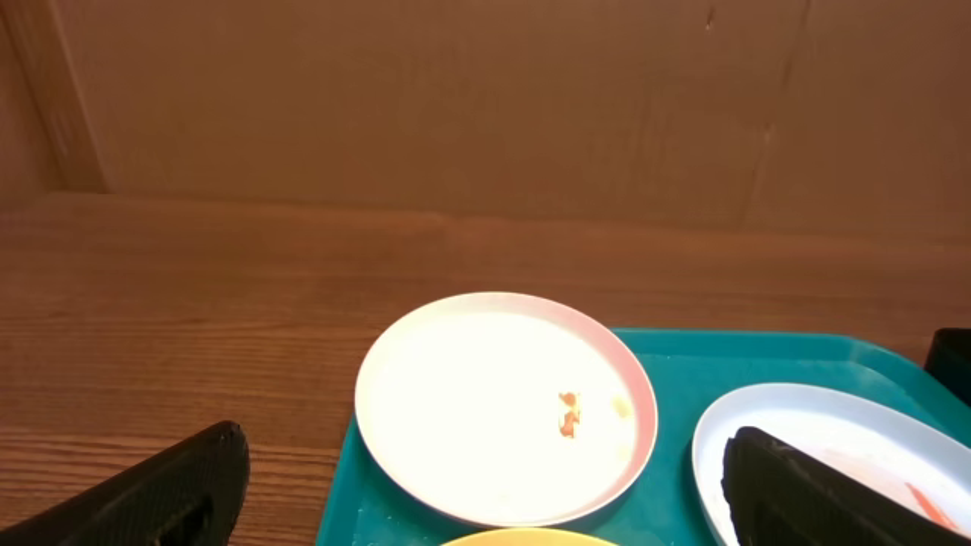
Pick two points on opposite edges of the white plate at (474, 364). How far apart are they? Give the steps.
True size ≈ 18.3 cm
Edge pixels: (355, 409), (656, 409)
Apparent size = 656 - 355 = 301 px
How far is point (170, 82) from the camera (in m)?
0.553
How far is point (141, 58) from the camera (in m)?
0.541
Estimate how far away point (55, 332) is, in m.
0.377
